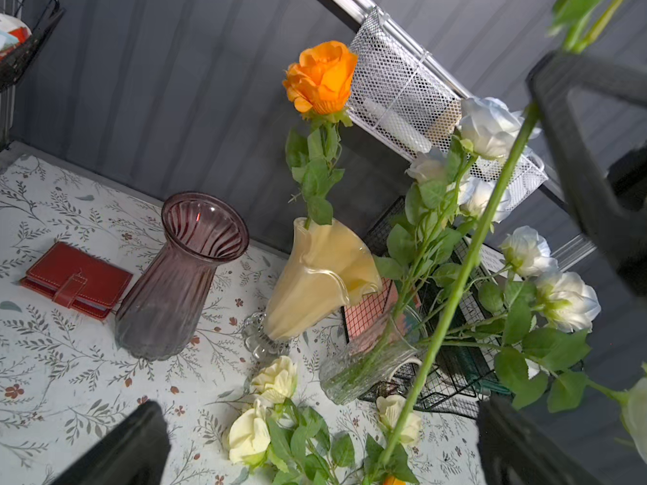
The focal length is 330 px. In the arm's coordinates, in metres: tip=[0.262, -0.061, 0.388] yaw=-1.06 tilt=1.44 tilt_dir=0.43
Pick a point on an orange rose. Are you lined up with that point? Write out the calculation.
Orange rose: at (317, 83)
Going straight down, the gripper lands: below the image
Error right in the image ≈ -0.010 m
Error up in the image ≈ 0.289 m
Image right, in the arm's axes = (cos(yaw), sin(yaw)) = (cos(-1.06), sin(-1.06)) = (0.489, -0.872)
Image up, in the arm's axes = (-sin(yaw), cos(yaw)) = (0.872, 0.489)
Move = error right × image right + error up × image up = -0.010 × (0.489, -0.872) + 0.289 × (0.872, 0.489) = (0.247, 0.150) m
Target = tip + move = (0.262, -0.061) + (0.247, 0.150) = (0.509, 0.089) m
Length of the move = √(0.247² + 0.150²) = 0.289 m
Lined up (within 0.02 m)? 0.289 ≥ 0.02, so no
